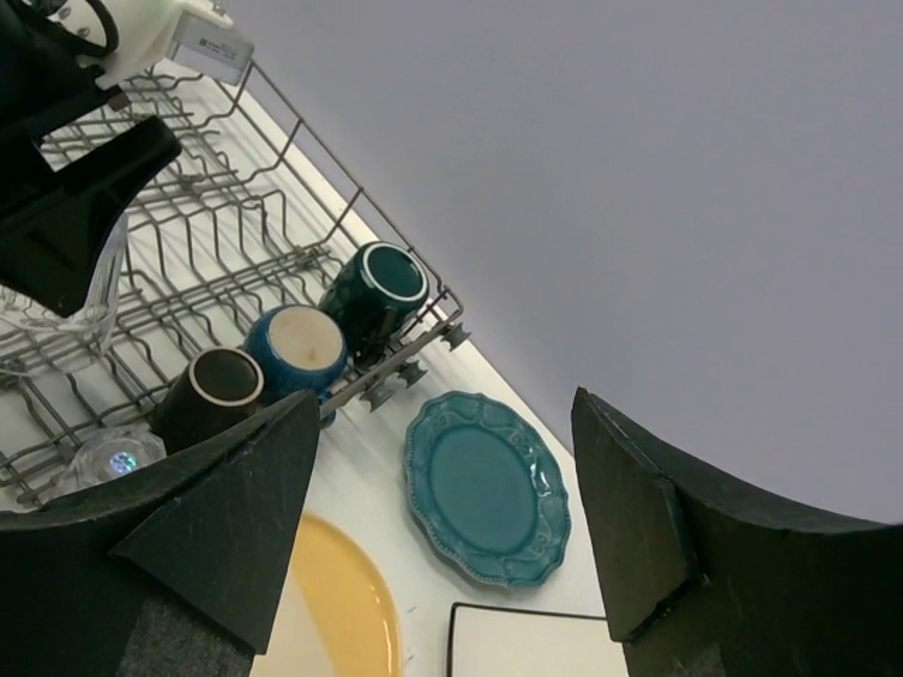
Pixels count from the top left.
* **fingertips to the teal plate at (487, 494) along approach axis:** 16 centimeters
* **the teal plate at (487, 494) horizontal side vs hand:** right
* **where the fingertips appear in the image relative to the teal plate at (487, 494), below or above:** above
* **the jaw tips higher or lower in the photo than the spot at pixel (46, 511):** higher
